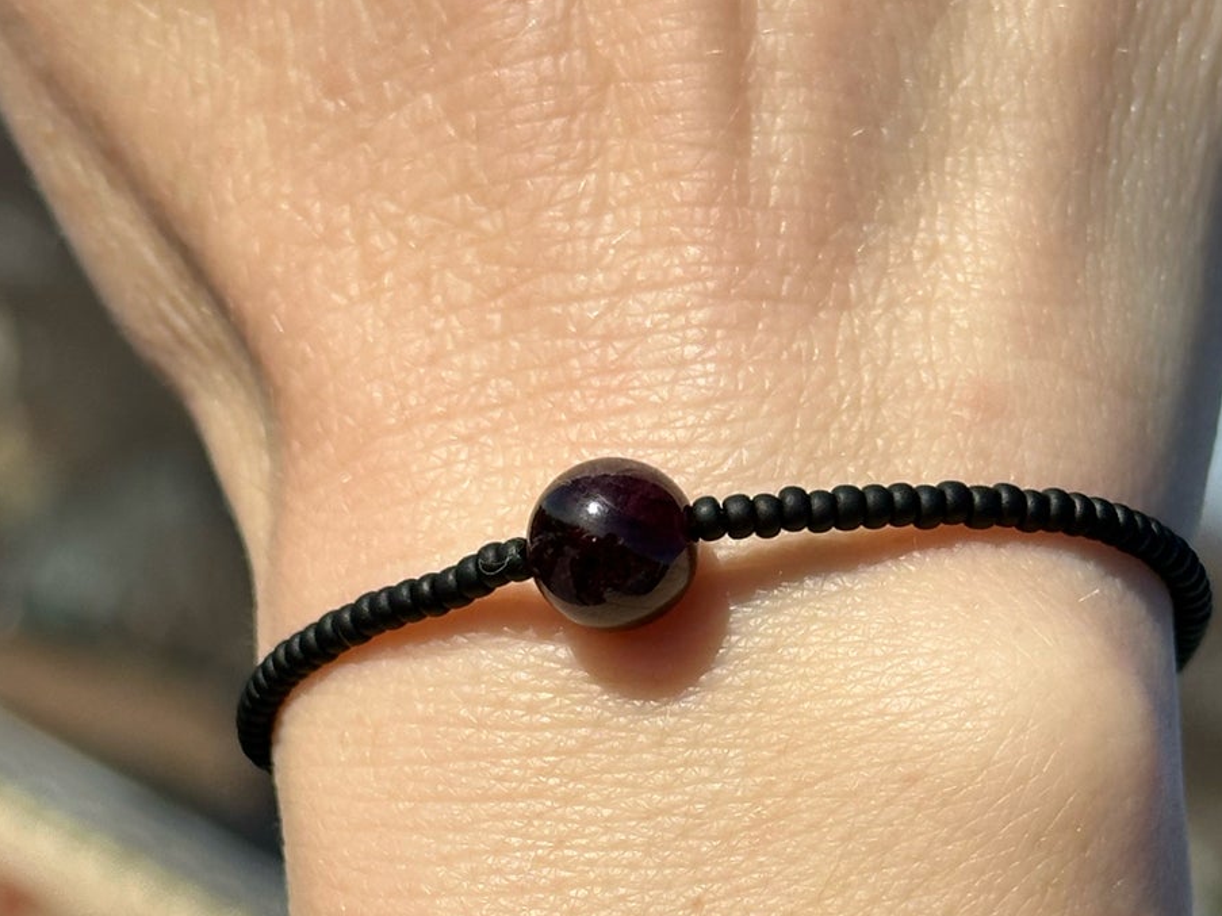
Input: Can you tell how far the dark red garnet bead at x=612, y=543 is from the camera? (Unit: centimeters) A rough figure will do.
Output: Roughly 18 cm.
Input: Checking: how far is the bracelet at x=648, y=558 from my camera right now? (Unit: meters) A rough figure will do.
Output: Approximately 0.18 m.
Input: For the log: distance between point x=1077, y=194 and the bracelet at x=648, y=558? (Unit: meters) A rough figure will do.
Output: Approximately 0.04 m.
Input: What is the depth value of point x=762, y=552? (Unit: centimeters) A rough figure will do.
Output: Its depth is about 19 cm.
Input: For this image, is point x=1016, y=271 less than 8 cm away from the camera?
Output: no
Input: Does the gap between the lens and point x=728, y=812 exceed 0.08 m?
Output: yes
